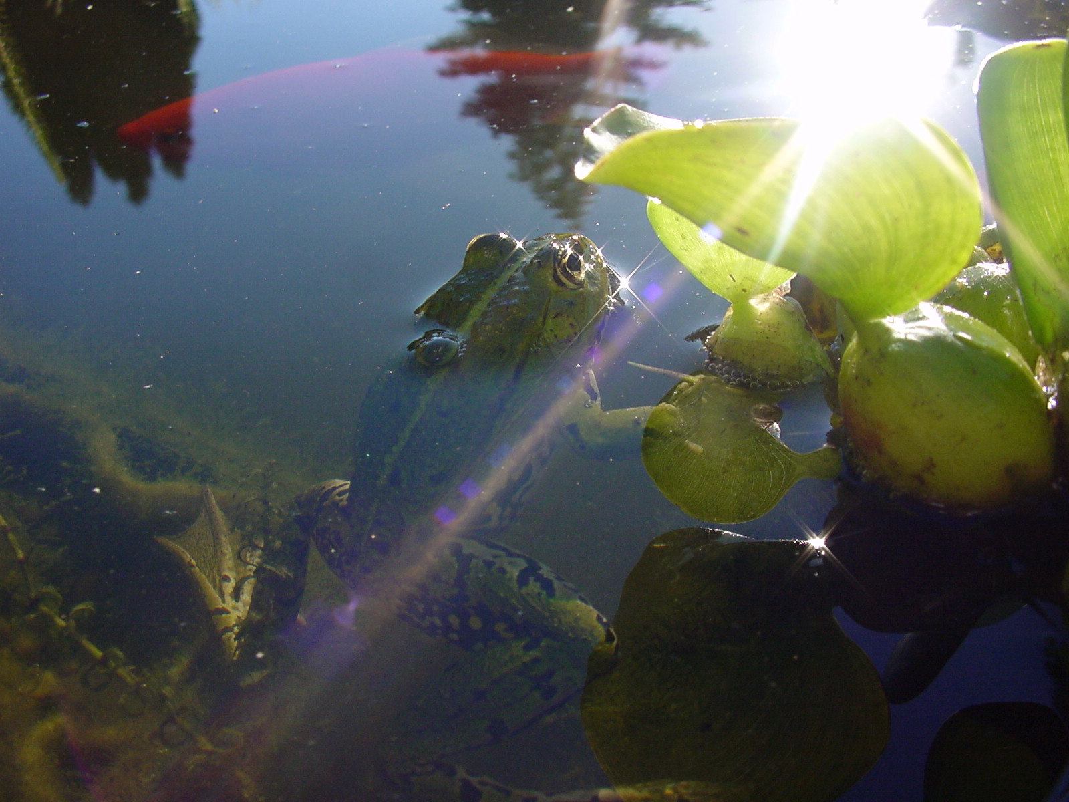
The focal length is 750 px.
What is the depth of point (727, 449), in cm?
17.0
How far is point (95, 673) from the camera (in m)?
0.176
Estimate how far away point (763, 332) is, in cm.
17.9
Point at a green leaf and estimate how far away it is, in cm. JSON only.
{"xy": [820, 201], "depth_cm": 12.1}
